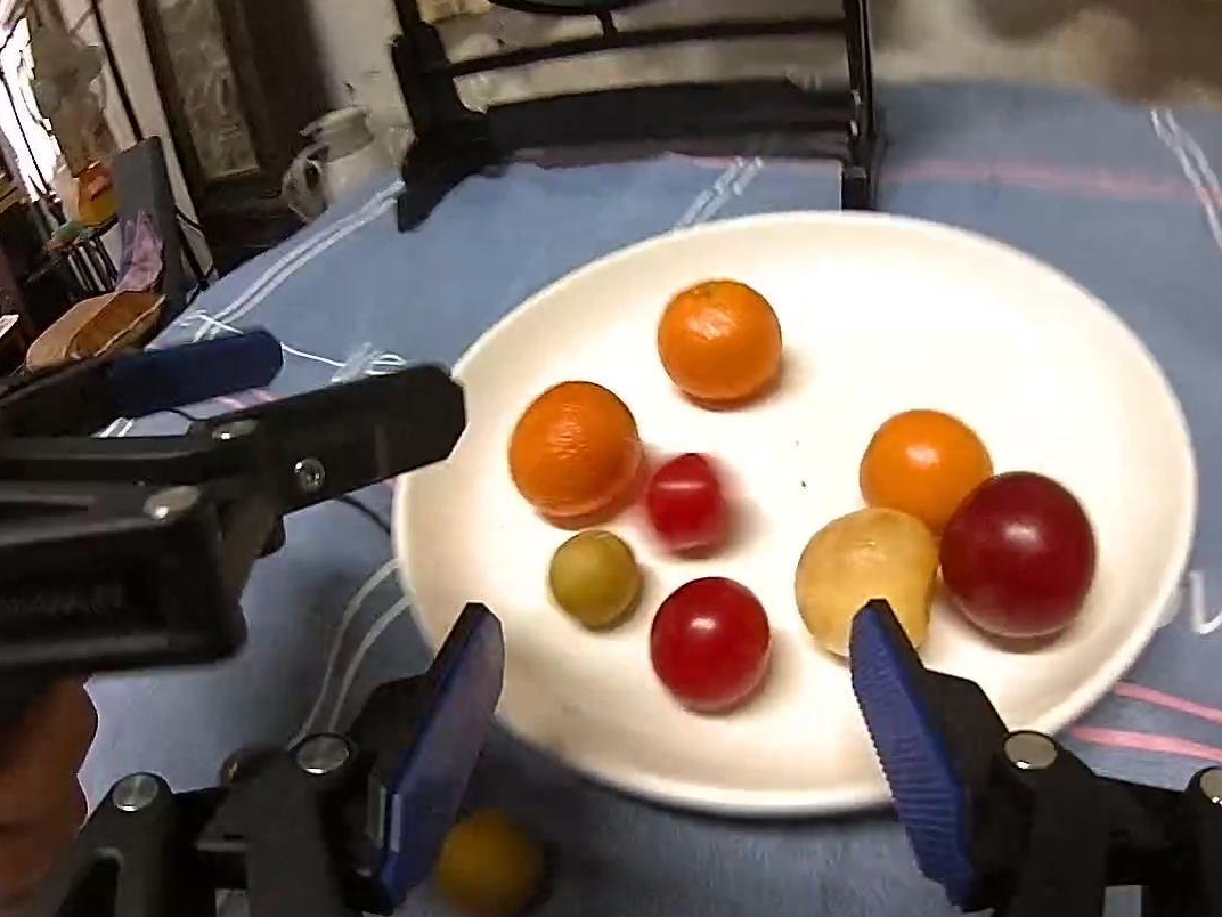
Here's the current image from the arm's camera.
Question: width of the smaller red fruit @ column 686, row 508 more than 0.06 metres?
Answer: No.

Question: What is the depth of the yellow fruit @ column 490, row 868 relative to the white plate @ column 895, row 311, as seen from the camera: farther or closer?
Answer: Closer.

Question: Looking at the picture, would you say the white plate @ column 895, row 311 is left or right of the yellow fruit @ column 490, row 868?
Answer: Right.

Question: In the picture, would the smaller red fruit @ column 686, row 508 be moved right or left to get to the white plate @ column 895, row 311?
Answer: Right.

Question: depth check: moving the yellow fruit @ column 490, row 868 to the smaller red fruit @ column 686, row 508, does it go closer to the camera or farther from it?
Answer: Farther.

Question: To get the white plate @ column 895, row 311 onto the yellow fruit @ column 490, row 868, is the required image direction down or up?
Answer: Down.

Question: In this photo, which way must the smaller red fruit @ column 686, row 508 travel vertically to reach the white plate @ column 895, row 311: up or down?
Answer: Up.

